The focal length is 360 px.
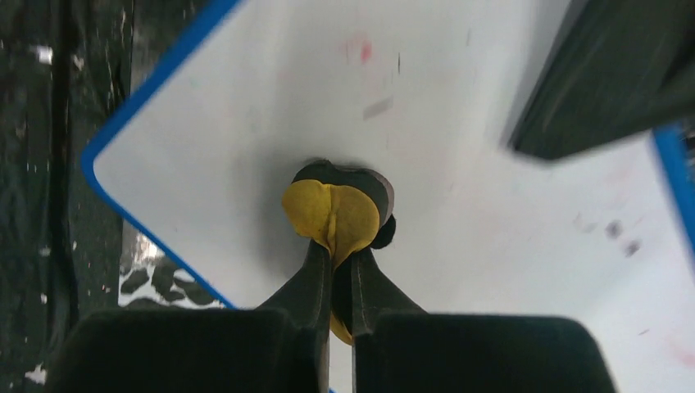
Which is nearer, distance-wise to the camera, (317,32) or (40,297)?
(317,32)

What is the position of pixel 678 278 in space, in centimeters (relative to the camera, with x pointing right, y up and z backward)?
(11.7, -2.8, -12.4)

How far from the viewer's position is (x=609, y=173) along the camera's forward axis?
0.357 feet

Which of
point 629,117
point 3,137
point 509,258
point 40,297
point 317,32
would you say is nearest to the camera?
point 629,117

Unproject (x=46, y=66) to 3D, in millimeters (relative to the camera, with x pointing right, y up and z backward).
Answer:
(-140, 62, -163)

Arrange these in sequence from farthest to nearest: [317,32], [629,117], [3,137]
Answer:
[3,137] → [317,32] → [629,117]

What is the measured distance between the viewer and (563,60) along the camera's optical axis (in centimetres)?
8.9

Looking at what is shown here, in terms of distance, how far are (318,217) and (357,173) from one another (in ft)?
0.066

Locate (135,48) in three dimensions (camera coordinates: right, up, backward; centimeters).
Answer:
(-10.2, 7.3, -16.8)

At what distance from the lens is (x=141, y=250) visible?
19.1 centimetres

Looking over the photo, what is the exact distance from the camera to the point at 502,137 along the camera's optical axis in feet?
0.372

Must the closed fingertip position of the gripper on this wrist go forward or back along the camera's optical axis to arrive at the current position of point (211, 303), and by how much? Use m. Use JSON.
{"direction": "forward", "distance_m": 0.057}

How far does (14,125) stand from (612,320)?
0.276 metres

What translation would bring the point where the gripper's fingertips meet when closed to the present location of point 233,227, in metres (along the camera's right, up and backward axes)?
(-0.045, 0.005, -0.015)

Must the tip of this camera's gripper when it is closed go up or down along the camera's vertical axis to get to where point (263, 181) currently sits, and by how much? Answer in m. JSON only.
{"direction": "up", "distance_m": 0.025}

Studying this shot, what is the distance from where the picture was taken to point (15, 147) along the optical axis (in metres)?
0.166

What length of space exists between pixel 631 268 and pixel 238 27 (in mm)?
159

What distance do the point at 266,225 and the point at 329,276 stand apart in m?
0.066

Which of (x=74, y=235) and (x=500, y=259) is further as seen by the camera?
(x=74, y=235)

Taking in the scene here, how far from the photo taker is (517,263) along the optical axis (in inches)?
5.46

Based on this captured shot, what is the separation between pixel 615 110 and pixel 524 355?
85 millimetres

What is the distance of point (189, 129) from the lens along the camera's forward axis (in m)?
0.138

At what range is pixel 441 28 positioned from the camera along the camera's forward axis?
10.3 cm

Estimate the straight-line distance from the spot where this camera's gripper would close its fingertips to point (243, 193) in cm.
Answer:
4.2

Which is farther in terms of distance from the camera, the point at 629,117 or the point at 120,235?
the point at 120,235

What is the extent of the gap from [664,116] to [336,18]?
0.091 m

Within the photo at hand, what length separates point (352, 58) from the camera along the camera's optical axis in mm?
112
